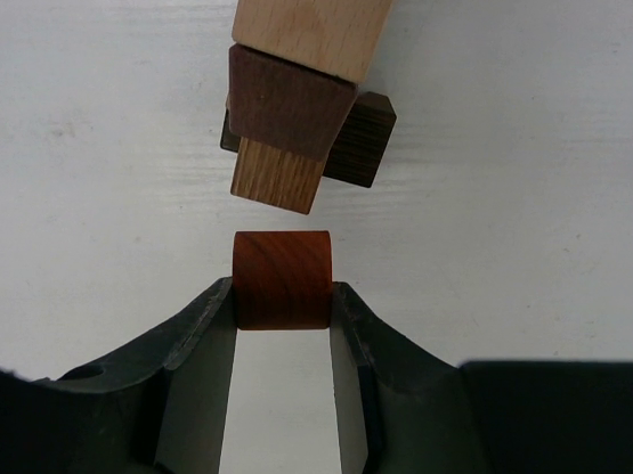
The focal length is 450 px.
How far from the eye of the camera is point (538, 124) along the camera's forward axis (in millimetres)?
187

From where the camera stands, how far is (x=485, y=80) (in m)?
0.179

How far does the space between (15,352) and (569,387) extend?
1.044 feet

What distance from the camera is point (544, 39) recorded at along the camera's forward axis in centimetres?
17.1

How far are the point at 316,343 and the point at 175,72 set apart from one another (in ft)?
0.516

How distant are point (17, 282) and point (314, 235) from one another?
196 mm

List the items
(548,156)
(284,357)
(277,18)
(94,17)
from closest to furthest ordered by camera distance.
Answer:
1. (277,18)
2. (94,17)
3. (548,156)
4. (284,357)

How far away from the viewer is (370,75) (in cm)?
18.0

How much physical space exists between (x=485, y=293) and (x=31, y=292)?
0.810ft

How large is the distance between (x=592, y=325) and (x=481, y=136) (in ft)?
0.410

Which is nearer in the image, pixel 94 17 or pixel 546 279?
pixel 94 17

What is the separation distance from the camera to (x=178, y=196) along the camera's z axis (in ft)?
0.689

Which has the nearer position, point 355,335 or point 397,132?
point 355,335

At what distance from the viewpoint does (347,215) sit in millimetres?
211

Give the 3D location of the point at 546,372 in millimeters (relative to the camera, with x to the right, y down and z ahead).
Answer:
(17, 10, 34)

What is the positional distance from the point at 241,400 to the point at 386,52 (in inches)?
8.53

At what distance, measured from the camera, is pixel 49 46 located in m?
0.179

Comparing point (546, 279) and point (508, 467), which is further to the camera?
point (546, 279)

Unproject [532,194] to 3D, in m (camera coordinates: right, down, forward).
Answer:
(0.096, -0.019, 0.202)

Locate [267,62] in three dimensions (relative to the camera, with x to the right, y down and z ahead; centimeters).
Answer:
(-1.1, -3.8, 9.6)

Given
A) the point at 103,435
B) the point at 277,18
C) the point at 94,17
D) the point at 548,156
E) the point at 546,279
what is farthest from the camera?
the point at 546,279

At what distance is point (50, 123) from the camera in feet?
0.639

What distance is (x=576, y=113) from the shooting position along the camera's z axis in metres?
0.184
